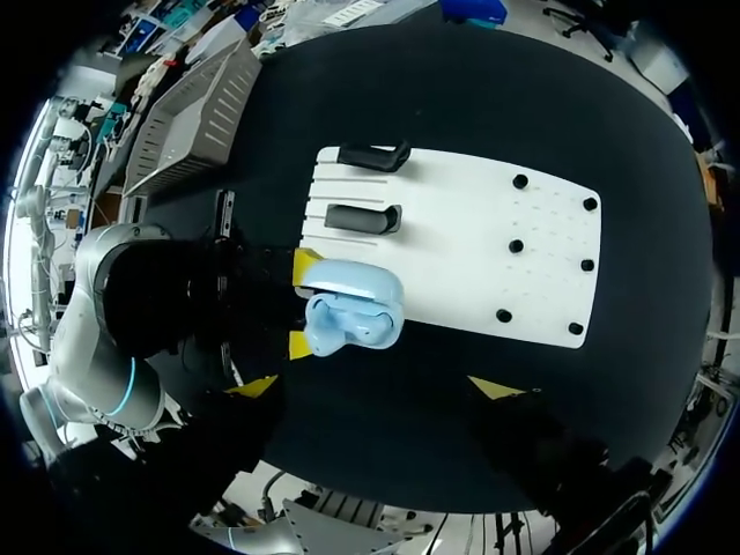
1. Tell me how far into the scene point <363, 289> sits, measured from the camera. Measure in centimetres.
10.3 cm
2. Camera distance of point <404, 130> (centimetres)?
20.8 cm
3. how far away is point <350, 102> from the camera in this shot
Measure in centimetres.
22.0 cm
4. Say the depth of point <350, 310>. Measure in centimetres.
11.8 cm
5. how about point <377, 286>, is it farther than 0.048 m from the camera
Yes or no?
yes
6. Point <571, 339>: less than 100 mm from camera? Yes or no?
no
